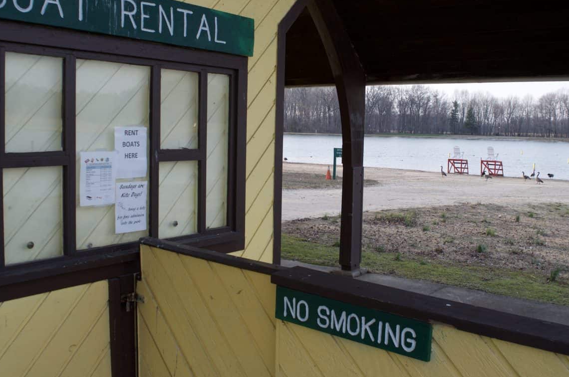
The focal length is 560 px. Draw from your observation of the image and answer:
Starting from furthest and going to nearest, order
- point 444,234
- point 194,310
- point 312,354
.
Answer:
point 444,234
point 194,310
point 312,354

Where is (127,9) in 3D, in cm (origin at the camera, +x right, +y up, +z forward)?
(-90, 103, 321)

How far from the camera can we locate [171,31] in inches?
135

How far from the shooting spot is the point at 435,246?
1117 cm

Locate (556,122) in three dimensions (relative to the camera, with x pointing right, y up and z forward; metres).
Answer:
(32.16, 7.74, 65.04)

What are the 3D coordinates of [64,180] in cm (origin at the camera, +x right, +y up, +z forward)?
(-121, 5, 314)

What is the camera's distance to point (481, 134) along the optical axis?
226 ft

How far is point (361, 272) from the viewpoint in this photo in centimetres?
846

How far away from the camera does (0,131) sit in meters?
2.82

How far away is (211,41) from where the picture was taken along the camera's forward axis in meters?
3.65

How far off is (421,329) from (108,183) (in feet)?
6.94

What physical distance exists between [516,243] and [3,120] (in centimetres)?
1117

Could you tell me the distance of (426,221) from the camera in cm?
1461

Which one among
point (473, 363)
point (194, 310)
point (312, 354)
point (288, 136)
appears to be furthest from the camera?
point (288, 136)

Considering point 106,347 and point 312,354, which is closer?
point 312,354

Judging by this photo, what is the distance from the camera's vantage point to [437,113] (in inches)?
2578

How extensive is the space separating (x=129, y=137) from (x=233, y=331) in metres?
1.41

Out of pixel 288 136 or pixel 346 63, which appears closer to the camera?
pixel 346 63

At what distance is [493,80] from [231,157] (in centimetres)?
503

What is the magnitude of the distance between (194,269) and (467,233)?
11.2 meters

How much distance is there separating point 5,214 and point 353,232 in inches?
230

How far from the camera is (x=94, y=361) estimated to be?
3.29 metres
